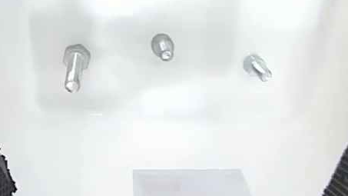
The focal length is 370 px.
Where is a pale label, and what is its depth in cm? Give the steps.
Location: (188, 188)
Edges: (133, 191), (250, 189)
Size in the image = √((250 − 133)² + (191 − 189)²) = 117 px
True size ≈ 6.1 cm
Depth = focal length × true size ÷ size in the image = 370 × 6.1 ÷ 117 = 19.3 cm
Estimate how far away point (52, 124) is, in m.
0.23
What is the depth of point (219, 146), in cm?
26.2
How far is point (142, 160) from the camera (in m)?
0.26
